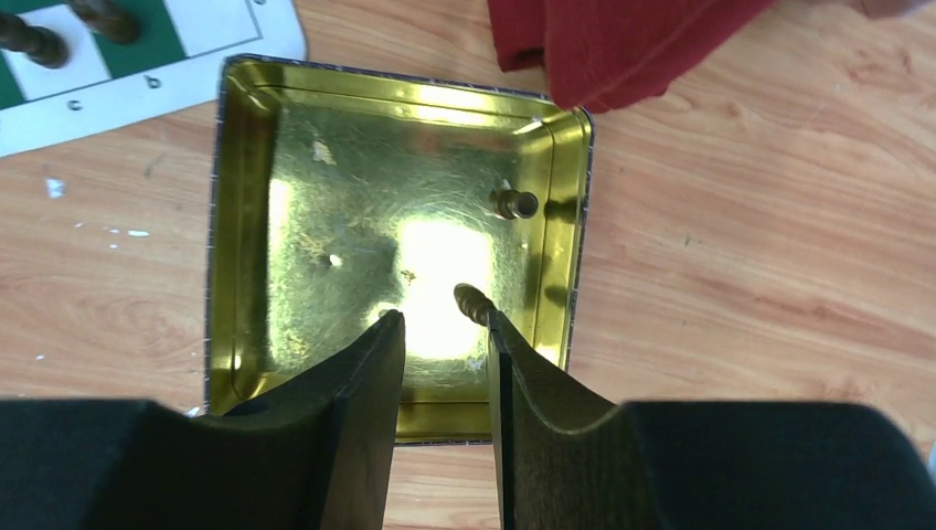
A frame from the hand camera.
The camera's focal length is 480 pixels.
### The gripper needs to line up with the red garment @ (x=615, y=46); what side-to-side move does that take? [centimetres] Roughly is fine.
Estimate: 5 centimeters to the right.

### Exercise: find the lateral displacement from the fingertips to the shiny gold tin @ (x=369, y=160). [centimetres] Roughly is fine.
5 centimeters to the left.

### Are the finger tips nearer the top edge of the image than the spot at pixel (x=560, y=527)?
Yes.

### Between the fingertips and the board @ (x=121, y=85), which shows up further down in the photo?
In the photo, the fingertips appear further down.

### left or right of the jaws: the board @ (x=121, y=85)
Left.

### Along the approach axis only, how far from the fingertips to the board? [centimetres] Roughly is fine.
13 centimeters more.

